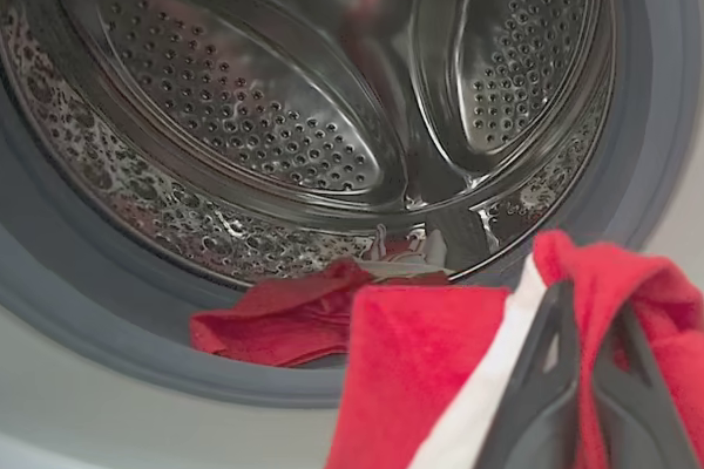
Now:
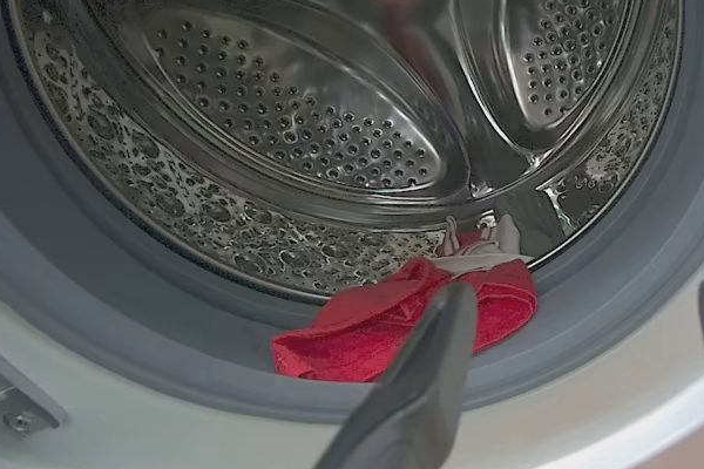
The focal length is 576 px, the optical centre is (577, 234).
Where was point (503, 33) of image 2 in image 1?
[457, 59]
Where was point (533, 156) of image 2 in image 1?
[471, 178]
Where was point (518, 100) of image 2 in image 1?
[462, 123]
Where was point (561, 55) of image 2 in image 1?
[509, 88]
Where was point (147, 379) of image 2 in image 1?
[63, 338]
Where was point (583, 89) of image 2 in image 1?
[527, 122]
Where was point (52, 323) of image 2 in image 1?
out of view
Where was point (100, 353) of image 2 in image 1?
[21, 307]
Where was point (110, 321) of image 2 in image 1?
[38, 278]
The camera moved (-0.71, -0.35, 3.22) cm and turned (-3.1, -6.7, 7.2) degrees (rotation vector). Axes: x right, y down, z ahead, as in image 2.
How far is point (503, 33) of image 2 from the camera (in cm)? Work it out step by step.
In image 1: (457, 59)
Lens distortion: small
With the camera's turn undone = (457, 59) rotated by (3.1, 6.7, -7.2) degrees = (502, 41)
Disparity in y = 41 - 33 = 8 px, too small to triangulate
Depth by eye ≈ 52.9 cm
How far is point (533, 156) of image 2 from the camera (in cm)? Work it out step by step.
In image 1: (471, 178)
Lens distortion: small
With the camera's turn undone = (471, 178) rotated by (3.1, 6.7, -7.2) degrees = (531, 157)
Disparity in x = 531 - 533 = -2 px, too small to triangulate
Depth by eye ≈ 59.0 cm
